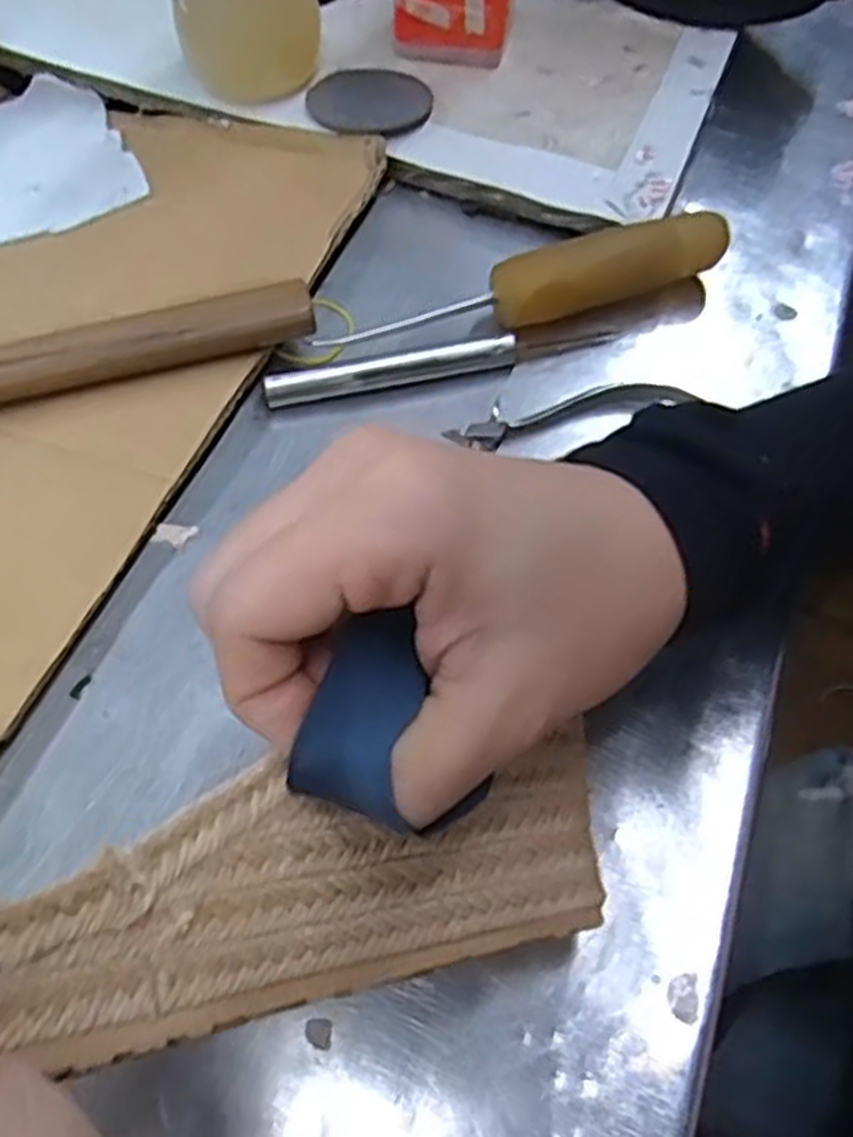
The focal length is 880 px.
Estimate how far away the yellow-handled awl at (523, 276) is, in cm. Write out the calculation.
Edges: (312, 345), (728, 223)
Physical span ≈ 17.8 cm
Span in the image = √((728 - 312)² + (345 - 223)²) = 434 px
Depth = focal length · physical span / span in the image = 880 · 17.8 / 434 = 36.1 cm
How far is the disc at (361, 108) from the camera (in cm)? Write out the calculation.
Edges: (305, 96), (432, 108)
Physical span ≈ 5.9 cm
Span in the image = √((432 - 305)² + (108 - 96)²) = 128 px
Depth = focal length · physical span / span in the image = 880 · 5.9 / 128 = 40.6 cm
